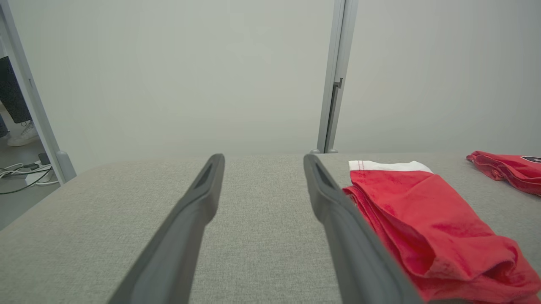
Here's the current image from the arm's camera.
Determine whether the spot at (444, 288) or the spot at (88, 259) is closer to the camera.
1) the spot at (444, 288)
2) the spot at (88, 259)
1

does the camera sit more than 0.1 meters from the spot at (471, 235)
1) No
2) Yes
2

how far apart the spot at (444, 288) and the spot at (88, 259)
1) 0.094 meters
2) 0.048 meters
3) 0.362 meters
4) 0.184 meters
3

